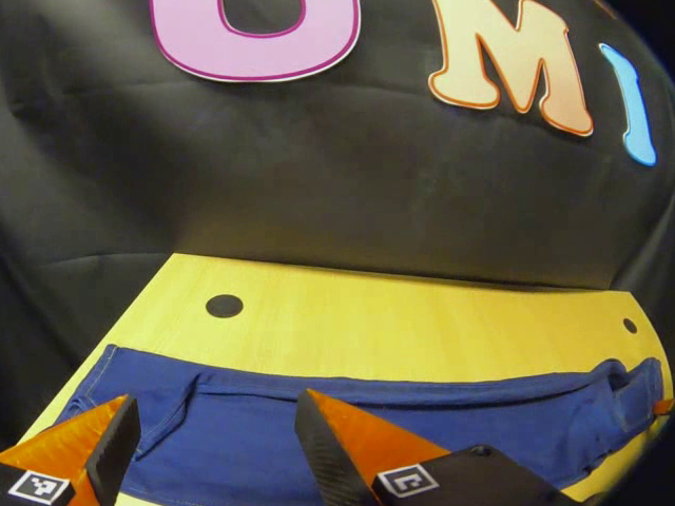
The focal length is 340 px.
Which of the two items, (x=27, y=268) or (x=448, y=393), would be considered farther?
(x=27, y=268)

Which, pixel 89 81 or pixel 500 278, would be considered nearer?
pixel 89 81

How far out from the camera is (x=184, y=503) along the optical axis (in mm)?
180

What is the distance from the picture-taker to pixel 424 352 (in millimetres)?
403

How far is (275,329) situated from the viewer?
1.348ft

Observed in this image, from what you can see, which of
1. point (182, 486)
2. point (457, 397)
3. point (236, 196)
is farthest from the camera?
point (236, 196)

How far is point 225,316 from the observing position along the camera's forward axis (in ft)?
1.365

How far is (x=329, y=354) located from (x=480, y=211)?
0.301m

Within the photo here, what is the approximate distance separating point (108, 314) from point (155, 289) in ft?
0.748

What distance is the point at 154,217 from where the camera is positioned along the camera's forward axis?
46.5cm

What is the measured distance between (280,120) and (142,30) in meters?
0.241

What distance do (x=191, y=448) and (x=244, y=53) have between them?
0.489m

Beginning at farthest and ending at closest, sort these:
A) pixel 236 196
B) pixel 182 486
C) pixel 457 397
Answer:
pixel 236 196 → pixel 457 397 → pixel 182 486

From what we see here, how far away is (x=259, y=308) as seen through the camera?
44.1 centimetres

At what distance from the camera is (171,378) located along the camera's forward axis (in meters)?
0.301

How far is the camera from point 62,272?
486 millimetres

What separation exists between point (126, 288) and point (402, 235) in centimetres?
49.3

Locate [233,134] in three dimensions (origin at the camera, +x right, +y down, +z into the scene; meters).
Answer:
(-0.124, -0.176, 0.397)

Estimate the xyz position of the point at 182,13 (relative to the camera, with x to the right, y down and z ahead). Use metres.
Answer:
(-0.153, -0.352, 0.294)

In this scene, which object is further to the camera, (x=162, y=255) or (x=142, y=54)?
(x=162, y=255)

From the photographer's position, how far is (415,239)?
1.592ft

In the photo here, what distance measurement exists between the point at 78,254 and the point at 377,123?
55.7cm

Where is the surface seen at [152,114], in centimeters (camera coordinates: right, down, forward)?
(-23.4, -22.3, 37.4)
